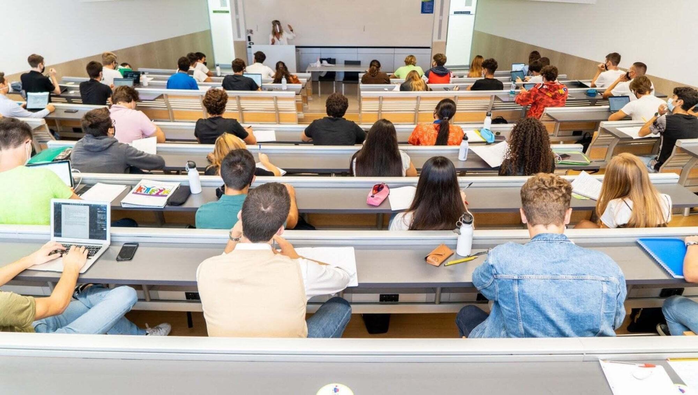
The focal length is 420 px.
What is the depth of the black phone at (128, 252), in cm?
224.4
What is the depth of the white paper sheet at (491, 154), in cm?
388.3
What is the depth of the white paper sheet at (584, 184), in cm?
312.7
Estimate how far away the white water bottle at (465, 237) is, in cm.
217.4
